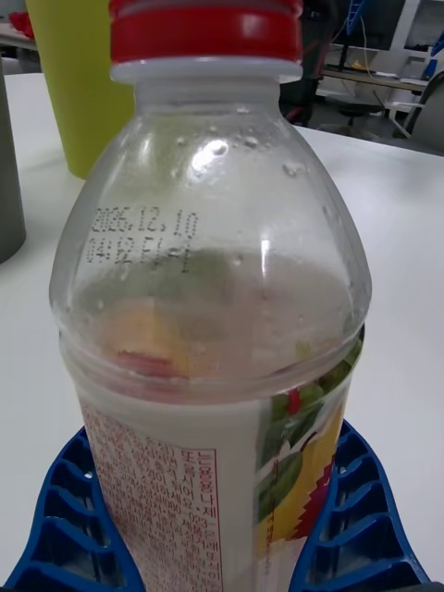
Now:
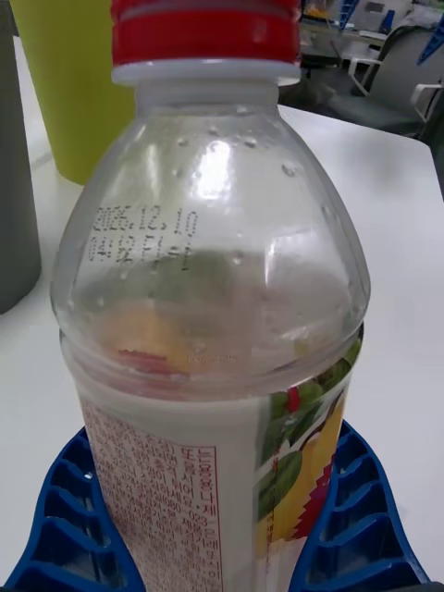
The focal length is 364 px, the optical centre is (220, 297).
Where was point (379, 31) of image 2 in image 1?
[422, 79]
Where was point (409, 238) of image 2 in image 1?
[427, 239]
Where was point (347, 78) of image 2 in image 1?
[389, 122]
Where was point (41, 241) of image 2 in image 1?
[34, 222]
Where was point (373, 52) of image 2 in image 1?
[415, 97]
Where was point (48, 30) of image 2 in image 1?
[56, 26]
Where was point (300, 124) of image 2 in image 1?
[322, 143]
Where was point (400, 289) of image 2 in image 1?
[410, 284]
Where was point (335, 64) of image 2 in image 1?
[378, 112]
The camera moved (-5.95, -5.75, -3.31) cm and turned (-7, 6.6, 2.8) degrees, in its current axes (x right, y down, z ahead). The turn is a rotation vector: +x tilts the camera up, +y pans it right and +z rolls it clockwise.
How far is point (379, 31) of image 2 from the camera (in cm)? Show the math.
Same point in image 1: (422, 79)
Lens distortion: small
With the camera's turn undone = (422, 79) rotated by (7, -6.6, -2.8) degrees = (373, 19)
Shift in y = 19 - 31 = -12 px
Pixels from centre = 19 - 297 = -278 px
Depth = (focal length * move down - pixels from centre * move ahead) / shift = (364 * (-5.75) - (-278) * (-3.31)) / (-12) = (-2093 - 920.18) / (-12) = -3013.18 / (-12) = 251.1 cm
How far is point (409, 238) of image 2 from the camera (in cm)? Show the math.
Same point in image 1: (427, 239)
Lens distortion: small
With the camera's turn undone = (427, 239) rotated by (7, -6.6, -2.8) degrees = (376, 188)
Shift in y = 188 - 238 = -50 px
Pixels from centre = 188 - 297 = -109 px
Depth = (focal length * move down - pixels from centre * move ahead) / shift = (364 * (-5.75) - (-109) * (-3.31)) / (-50) = (-2093 - 360.79) / (-50) = -2453.79 / (-50) = 49.1 cm
